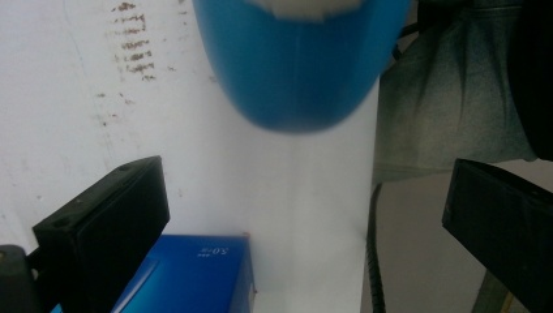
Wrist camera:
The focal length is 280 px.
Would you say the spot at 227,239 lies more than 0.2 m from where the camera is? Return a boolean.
true
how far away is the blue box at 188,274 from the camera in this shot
0.296 m
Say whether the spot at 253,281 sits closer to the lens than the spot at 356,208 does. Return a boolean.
false
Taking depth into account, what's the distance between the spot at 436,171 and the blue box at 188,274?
0.369 m
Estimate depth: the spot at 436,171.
0.422 m
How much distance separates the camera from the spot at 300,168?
0.312 m
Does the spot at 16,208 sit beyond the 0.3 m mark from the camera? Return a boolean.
true
